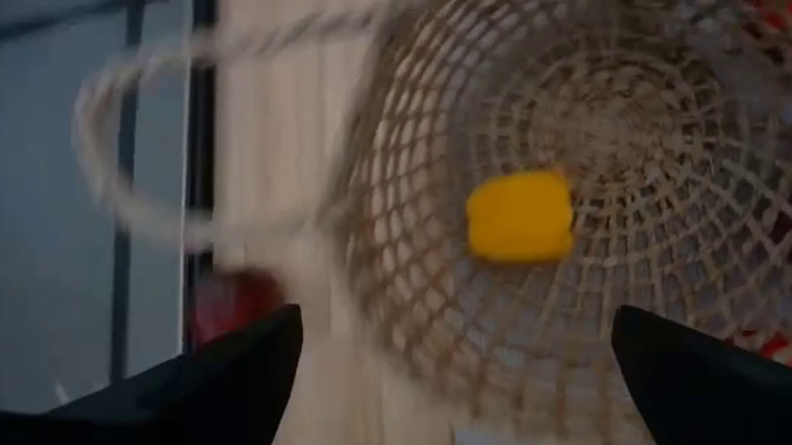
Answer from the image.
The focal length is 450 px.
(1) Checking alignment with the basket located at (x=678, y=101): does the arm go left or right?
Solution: right
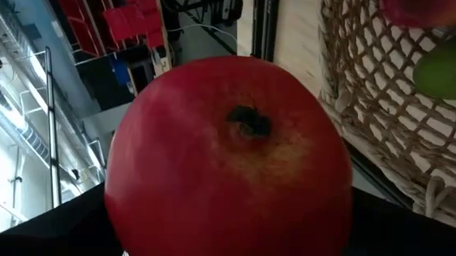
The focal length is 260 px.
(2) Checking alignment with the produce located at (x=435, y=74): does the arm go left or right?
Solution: right
